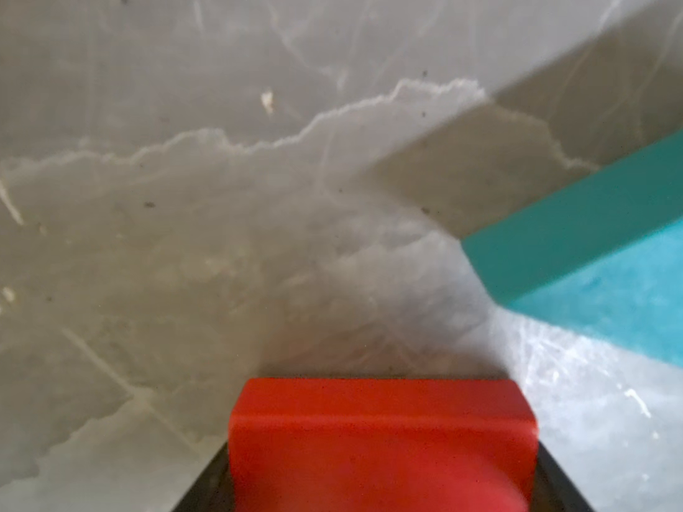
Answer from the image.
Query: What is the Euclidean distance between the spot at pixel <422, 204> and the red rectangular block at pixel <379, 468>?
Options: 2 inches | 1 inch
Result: 2 inches
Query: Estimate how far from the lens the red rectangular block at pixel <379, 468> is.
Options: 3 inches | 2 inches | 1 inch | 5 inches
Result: 3 inches
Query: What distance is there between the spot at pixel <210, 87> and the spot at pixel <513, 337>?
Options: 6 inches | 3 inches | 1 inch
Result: 3 inches
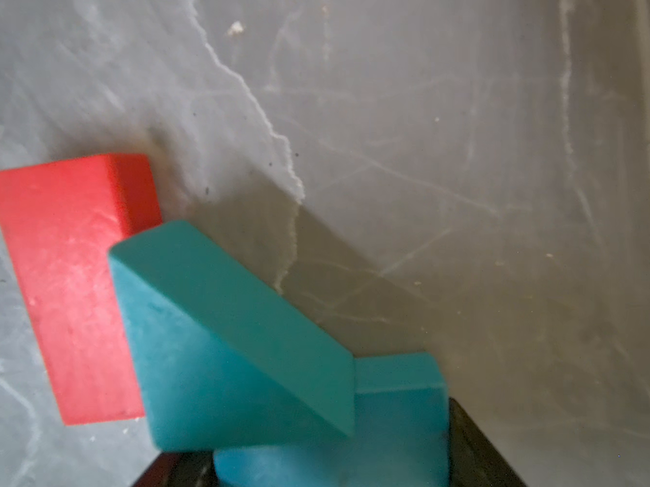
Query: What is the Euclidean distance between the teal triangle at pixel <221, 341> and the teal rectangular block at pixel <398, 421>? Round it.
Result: 2 inches
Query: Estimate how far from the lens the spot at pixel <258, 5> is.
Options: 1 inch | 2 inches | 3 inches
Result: 3 inches
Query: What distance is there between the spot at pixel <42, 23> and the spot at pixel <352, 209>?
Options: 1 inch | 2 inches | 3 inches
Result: 3 inches
